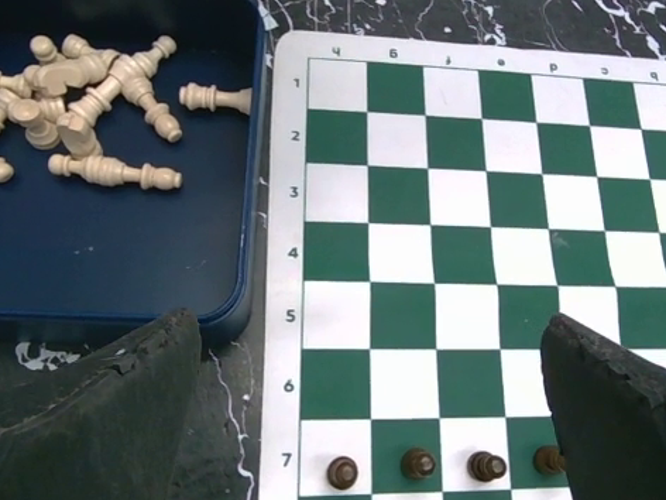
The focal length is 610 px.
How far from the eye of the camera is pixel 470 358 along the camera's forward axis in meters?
0.332

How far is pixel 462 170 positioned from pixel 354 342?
0.126m

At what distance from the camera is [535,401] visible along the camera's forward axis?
0.327 meters

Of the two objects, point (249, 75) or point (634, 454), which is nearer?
point (634, 454)

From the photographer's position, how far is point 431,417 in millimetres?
321

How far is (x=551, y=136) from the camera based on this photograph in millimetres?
384

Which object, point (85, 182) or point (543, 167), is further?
point (543, 167)

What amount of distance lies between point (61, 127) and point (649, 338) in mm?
345

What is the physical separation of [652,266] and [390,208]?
0.165m

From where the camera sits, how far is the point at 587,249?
359mm

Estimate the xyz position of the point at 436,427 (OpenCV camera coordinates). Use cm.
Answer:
(5.5, 9.4, 31.9)

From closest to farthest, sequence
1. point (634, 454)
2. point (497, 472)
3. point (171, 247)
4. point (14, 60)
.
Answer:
point (634, 454)
point (497, 472)
point (171, 247)
point (14, 60)

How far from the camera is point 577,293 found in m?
0.349

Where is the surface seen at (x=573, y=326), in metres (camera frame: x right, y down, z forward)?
(0.051, 0.016, 0.124)

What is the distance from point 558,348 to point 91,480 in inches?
3.70

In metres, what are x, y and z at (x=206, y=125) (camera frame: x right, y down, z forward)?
(-0.073, -0.073, 0.364)

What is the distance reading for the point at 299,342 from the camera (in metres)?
0.328

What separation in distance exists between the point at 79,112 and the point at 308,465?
22.6 centimetres

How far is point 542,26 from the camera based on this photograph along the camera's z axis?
16.27 inches

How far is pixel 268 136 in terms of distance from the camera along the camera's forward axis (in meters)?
0.368

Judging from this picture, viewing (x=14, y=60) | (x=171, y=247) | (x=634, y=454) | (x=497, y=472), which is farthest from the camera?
(x=14, y=60)

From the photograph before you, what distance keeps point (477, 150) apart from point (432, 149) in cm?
2.9

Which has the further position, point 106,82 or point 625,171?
point 625,171
